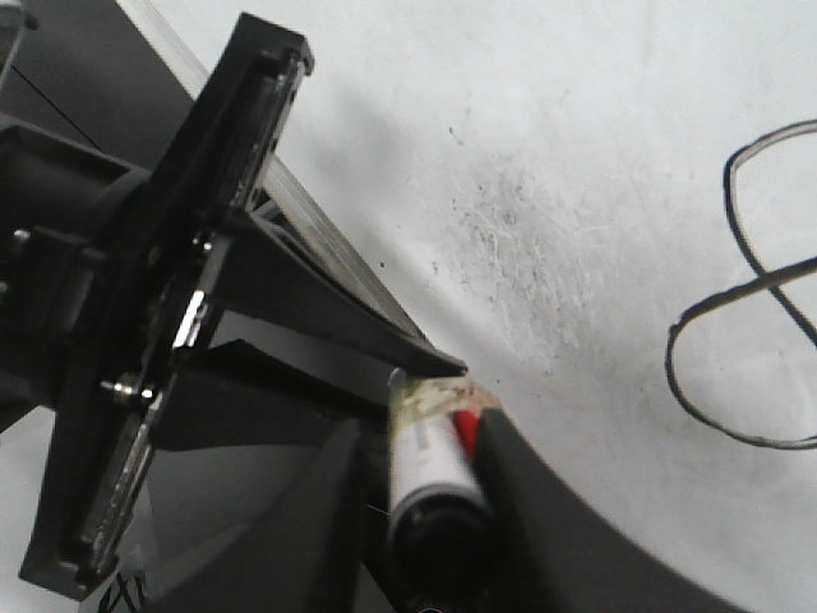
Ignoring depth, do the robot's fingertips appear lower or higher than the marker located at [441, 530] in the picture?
higher
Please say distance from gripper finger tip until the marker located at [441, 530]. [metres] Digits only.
0.036
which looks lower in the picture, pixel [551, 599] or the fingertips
pixel [551, 599]
